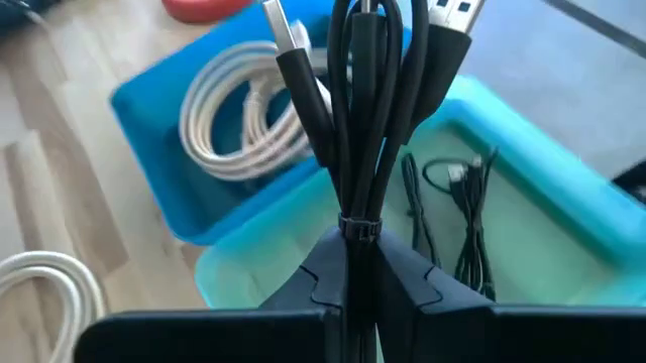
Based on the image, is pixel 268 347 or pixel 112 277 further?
pixel 112 277

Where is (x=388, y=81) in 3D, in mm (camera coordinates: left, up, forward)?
(-15, 26, 86)

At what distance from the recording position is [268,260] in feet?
0.946

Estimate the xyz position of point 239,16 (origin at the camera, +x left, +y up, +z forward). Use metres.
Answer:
(0.091, 0.167, 0.329)

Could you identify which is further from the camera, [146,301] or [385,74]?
[146,301]

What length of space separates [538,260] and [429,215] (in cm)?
9.0

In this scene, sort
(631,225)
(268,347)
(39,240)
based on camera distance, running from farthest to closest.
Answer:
(39,240) → (631,225) → (268,347)

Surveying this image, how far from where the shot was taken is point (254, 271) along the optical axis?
11.29 inches

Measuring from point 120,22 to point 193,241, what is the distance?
406 mm

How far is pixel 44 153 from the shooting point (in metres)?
0.377

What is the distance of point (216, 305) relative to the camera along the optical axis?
0.225 m

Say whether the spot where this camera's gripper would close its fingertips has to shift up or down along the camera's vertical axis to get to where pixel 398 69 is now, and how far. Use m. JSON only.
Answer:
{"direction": "up", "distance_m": 0.048}

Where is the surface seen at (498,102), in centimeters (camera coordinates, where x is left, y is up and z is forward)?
(-13.3, 6.2, 25.6)

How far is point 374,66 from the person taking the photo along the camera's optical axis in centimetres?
8.7

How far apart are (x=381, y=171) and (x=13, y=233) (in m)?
0.426

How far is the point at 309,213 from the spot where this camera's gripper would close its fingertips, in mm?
188

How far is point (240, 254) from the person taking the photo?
10.72 inches

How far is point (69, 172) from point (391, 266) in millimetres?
419

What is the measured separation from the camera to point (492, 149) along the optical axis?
11.09 inches

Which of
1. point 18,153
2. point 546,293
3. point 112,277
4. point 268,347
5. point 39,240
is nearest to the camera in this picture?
point 268,347

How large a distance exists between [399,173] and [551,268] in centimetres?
14.2

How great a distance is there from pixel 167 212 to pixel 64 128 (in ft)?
0.855

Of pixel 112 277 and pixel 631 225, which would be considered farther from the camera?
pixel 112 277

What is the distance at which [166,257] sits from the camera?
30.5 cm

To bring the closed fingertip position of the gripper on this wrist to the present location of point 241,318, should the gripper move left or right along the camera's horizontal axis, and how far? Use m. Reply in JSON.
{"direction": "left", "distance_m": 0.020}

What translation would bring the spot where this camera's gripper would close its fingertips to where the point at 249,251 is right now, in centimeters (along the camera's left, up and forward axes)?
(7.9, -4.2, 17.3)

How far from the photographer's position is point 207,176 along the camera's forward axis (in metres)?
0.332
